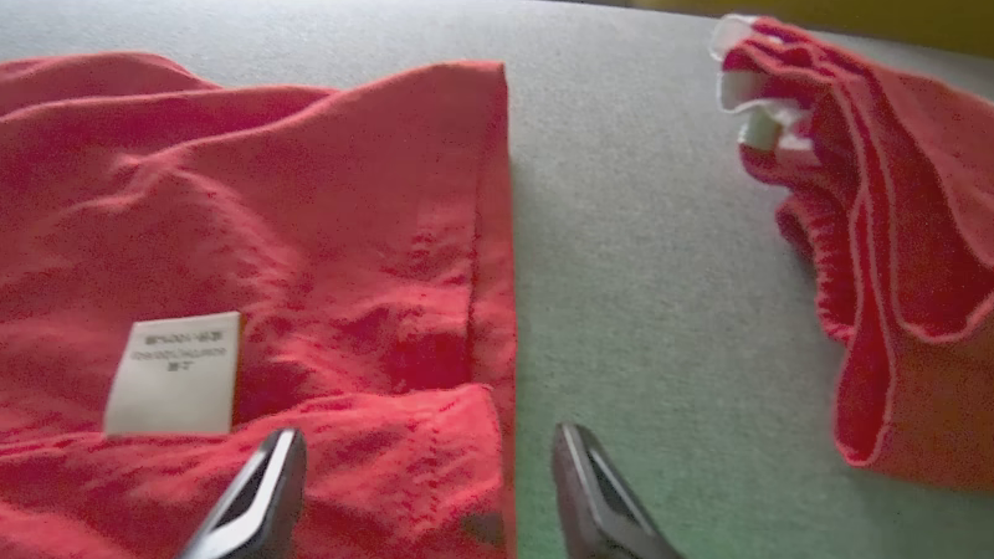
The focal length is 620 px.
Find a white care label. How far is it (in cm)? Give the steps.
Location: (170, 395)
Opposite edges: (116, 373), (237, 372)
Apparent size = √((237 − 116)² + (373 − 372)²) = 121 px
Real size ≈ 2.8 cm
Depth = focal length × real size / apparent size = 620 × 2.8 / 121 = 14.3 cm
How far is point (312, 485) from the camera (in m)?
0.12
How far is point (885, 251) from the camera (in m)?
0.14
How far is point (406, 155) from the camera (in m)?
0.19
